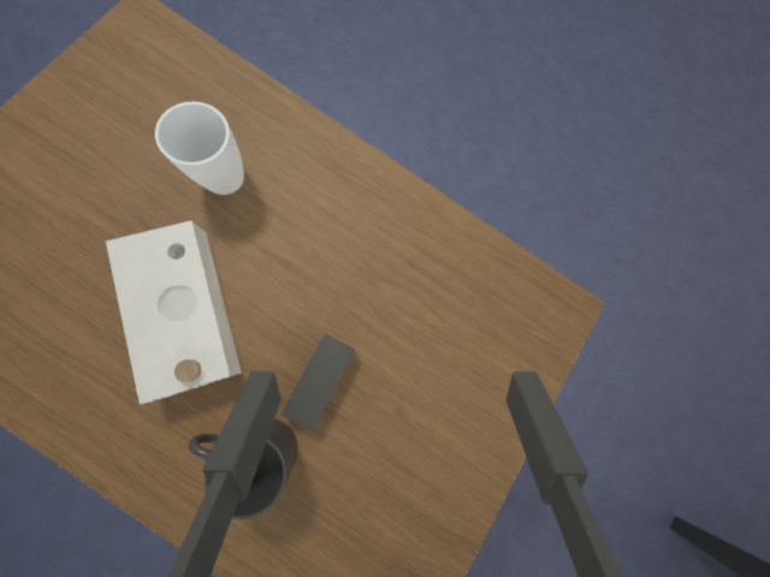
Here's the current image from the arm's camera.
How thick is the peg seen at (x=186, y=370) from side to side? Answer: 2.5 centimetres.
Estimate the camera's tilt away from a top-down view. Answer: 12 deg.
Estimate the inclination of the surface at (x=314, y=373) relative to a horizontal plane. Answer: 0 deg.
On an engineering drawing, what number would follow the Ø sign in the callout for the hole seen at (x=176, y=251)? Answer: 2.1 centimetres.
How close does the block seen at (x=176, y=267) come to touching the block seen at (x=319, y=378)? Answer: 7.3 centimetres.
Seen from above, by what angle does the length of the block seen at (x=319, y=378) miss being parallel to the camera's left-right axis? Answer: 63 deg.
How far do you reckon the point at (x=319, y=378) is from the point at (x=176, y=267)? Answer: 22.1 centimetres.
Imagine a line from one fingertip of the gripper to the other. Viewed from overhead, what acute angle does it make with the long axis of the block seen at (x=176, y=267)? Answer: 72 deg.
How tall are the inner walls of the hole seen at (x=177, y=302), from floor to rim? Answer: 0.5 centimetres.
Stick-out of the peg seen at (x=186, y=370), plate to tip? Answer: 1.0 centimetres.
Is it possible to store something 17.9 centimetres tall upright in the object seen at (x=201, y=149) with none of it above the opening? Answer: No.
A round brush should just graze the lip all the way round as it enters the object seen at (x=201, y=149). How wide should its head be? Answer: 7.4 centimetres.
